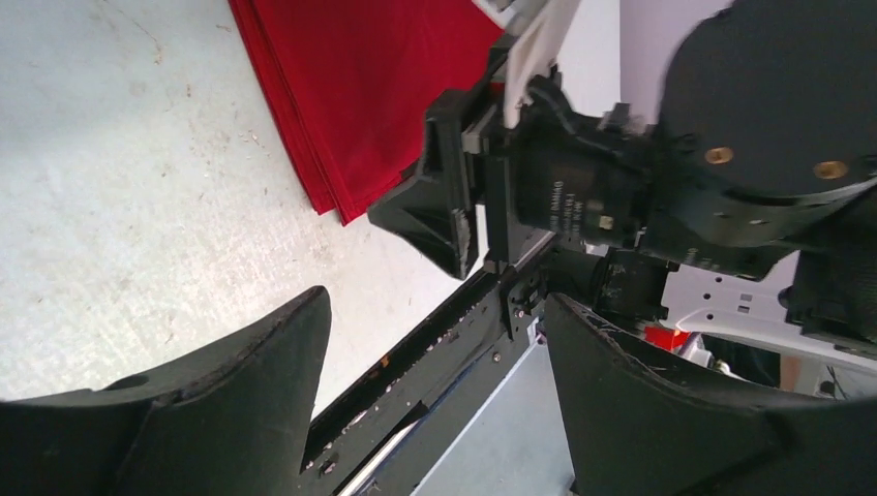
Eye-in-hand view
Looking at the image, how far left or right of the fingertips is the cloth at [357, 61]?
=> With respect to the gripper tips, the lateral displacement of the cloth at [357, 61] is 0.051 meters to the left.
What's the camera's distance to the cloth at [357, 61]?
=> The camera's distance to the cloth at [357, 61] comes out to 0.283 meters.
